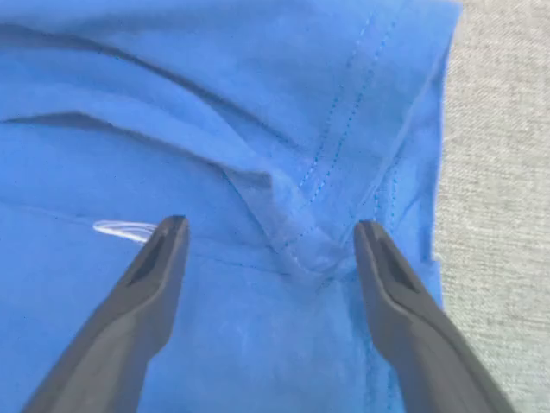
Q1. Is point x=386, y=260 nearer to the camera than point x=99, y=246, or the other way round?
a: point x=99, y=246 b: point x=386, y=260
A1. b

Q2. Does point x=530, y=160 fall at a range of less than 0.09 m from the camera?
a: No b: Yes
A2. a

Q3. What depth would a depth sensor at the camera report for point x=85, y=278?
a: 0.085 m b: 0.119 m
A3. b

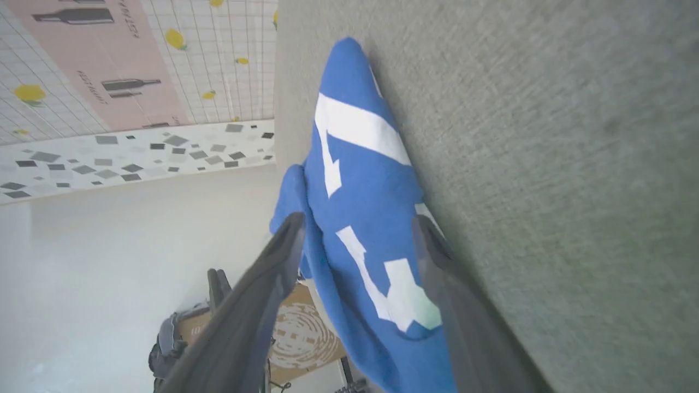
Q4. Is point x=202, y=94 nearer to the camera than point x=125, y=90, or the other way round?
a: point x=125, y=90 b: point x=202, y=94
A4. a

Q5. Does point x=200, y=93 fall at a range of less than 0.4 m from the camera?
a: No b: Yes
A5. a

Q6. What depth would a depth sensor at the camera report for point x=195, y=129?
a: 0.545 m b: 1.128 m
A6. b

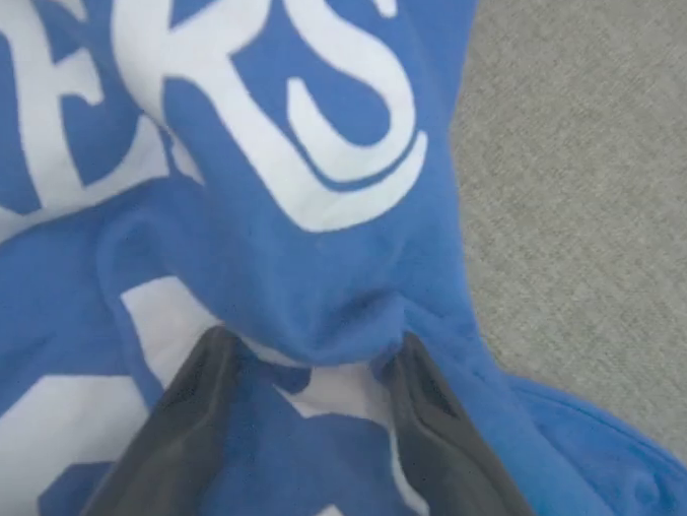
Q7. Does point x=540, y=339 fall at a range of less than 0.08 m from the camera?
a: No b: Yes
A7. a

Q8. What depth would a depth sensor at the camera report for point x=614, y=145?
a: 0.132 m b: 0.063 m c: 0.278 m d: 0.585 m
A8. a

